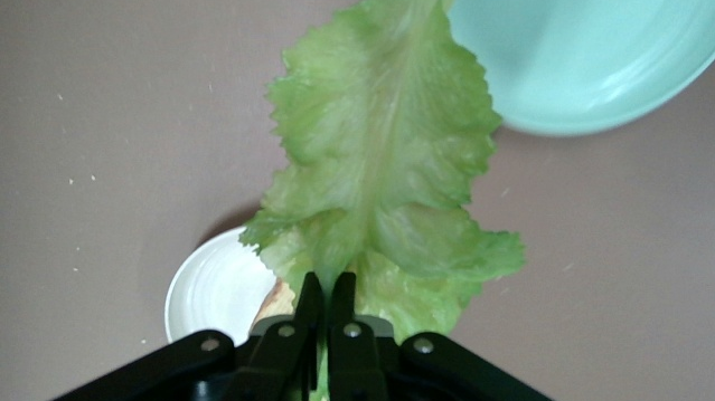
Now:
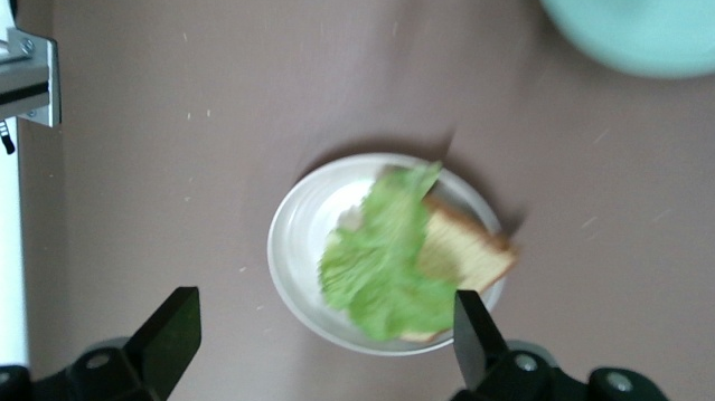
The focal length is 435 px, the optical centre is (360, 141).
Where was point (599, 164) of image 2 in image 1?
[506, 220]
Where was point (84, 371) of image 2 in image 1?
on the gripper
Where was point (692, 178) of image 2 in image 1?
[595, 229]
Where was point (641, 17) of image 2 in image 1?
[534, 75]
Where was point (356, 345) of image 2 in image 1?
out of view
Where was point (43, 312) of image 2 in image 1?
out of view
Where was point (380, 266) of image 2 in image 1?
hidden
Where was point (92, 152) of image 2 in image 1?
out of view
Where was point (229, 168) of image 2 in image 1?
[121, 235]
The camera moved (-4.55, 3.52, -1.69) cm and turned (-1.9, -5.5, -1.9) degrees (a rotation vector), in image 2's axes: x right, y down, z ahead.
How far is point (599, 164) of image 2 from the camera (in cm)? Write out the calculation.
In image 1: (506, 220)
Lens distortion: small
Corrected for the turn = (506, 220) rotated by (1.9, 5.5, 1.9) degrees = (551, 214)
Disparity in y = 214 - 164 = 50 px
Pixels from centre = 214 - 141 = 73 px
Depth = (focal length × move down - pixels from centre × move ahead) / disparity = (435 × 3.52 - 73 × (-1.69)) / 50 = (1531.2 - (-123.37)) / 50 = 1654.57 / 50 = 33.1 cm
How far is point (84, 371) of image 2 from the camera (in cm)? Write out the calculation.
In image 1: it moves with the camera, so can't triangulate
Estimated depth ≈ 10.0 cm
